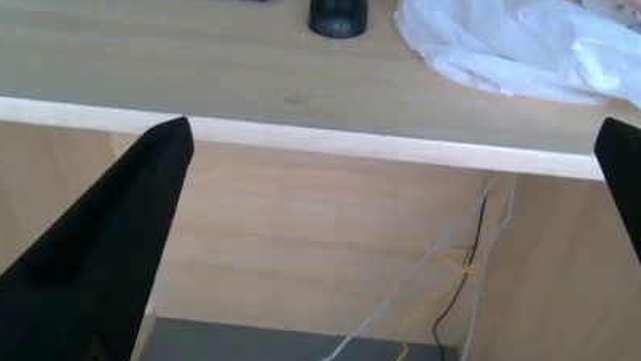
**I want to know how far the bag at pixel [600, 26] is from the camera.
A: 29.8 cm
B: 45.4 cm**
A: 29.8 cm

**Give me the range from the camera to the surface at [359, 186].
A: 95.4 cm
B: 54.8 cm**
A: 95.4 cm

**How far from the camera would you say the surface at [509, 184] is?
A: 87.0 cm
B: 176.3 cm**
A: 87.0 cm

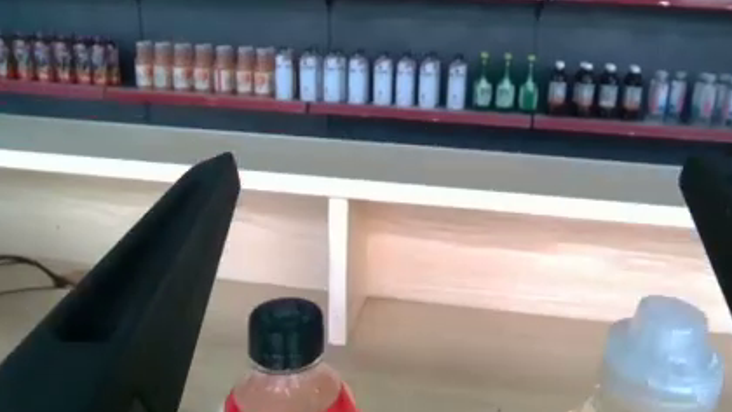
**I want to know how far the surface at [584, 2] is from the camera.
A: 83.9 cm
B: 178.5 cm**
B: 178.5 cm

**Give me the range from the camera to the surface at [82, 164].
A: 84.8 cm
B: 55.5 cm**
B: 55.5 cm

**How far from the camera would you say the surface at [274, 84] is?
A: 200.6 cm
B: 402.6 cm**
A: 200.6 cm

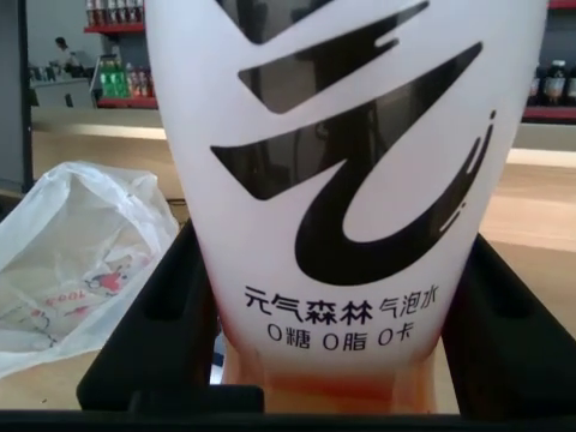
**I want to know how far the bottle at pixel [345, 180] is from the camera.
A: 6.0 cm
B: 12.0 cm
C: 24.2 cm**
A: 6.0 cm

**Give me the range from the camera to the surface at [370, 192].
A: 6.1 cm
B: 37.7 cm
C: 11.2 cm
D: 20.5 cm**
A: 6.1 cm

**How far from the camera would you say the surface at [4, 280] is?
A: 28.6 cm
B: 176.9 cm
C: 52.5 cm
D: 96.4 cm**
C: 52.5 cm

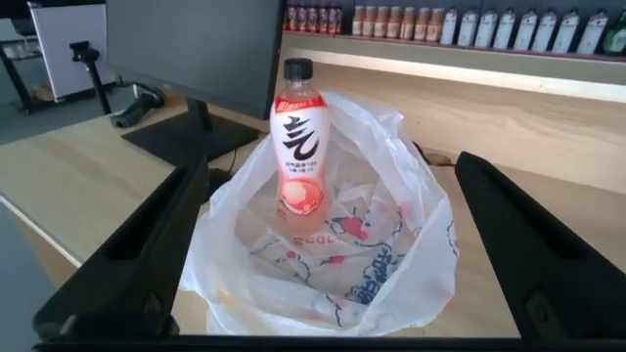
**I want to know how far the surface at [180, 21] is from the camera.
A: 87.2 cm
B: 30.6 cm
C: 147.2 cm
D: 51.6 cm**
D: 51.6 cm

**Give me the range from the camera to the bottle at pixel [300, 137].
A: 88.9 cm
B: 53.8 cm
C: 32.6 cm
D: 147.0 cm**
C: 32.6 cm

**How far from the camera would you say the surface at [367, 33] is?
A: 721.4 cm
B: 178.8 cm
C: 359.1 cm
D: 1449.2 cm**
B: 178.8 cm

